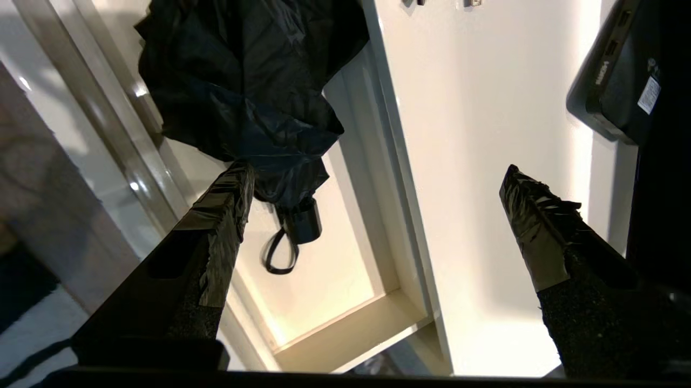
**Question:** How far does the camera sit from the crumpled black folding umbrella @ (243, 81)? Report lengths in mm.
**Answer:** About 231 mm from the camera.

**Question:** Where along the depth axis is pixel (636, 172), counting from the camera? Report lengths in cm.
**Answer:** About 39.3 cm.

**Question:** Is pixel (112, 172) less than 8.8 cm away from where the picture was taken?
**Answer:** No

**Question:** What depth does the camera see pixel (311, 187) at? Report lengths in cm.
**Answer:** About 32.6 cm.

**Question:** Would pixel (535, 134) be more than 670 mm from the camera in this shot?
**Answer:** No

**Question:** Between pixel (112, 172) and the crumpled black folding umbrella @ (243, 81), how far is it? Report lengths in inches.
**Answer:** Best guess: 3.8 in.

